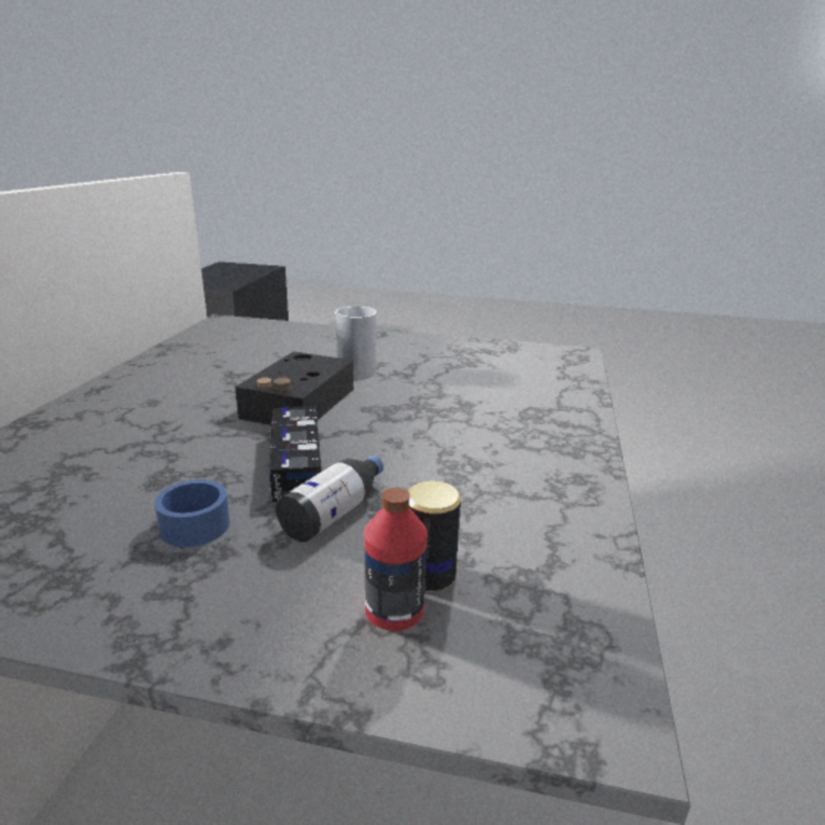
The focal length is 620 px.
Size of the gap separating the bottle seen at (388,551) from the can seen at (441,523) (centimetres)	0.7
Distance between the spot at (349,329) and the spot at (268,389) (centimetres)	26.3
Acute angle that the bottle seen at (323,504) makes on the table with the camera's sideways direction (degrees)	56
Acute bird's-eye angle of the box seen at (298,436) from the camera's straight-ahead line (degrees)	11
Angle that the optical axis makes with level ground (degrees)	25
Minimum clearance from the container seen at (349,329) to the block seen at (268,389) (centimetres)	4.7
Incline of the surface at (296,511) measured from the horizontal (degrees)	89
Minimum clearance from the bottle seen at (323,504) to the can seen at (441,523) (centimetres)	12.2
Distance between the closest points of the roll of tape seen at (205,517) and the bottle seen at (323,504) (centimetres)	7.0
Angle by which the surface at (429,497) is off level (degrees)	0
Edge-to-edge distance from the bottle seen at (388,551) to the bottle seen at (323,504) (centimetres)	12.1
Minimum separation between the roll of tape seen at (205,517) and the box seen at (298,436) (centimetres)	6.6
